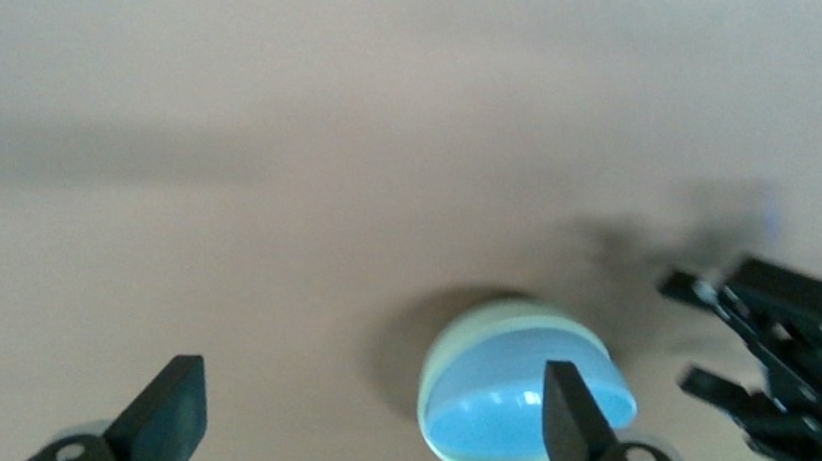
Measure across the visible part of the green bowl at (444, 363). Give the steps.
Actual span ≈ 12.6 cm
Edges: (422, 431), (601, 343)
Span in pixels = √((601 - 422)² + (431 - 343)²) = 199 px
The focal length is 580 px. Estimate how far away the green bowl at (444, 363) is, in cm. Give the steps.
Distance = focal length × actual span / span in pixels = 580 × 12.6 / 199 = 36.7 cm
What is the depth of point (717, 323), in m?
0.442
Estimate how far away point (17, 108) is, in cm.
30.9
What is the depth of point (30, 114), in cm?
31.1
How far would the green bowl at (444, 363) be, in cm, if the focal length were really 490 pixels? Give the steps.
Distance = focal length × actual span / span in pixels = 490 × 12.6 / 199 = 31.0 cm
